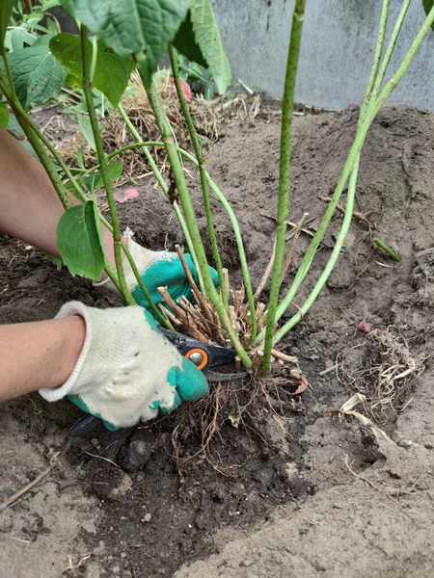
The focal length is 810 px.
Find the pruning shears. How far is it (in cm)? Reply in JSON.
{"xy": [191, 353], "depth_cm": 84.3}
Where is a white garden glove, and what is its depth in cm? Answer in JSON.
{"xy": [126, 367], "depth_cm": 79.5}
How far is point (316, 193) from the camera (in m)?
1.084
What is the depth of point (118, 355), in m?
0.792
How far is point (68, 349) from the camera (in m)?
0.767
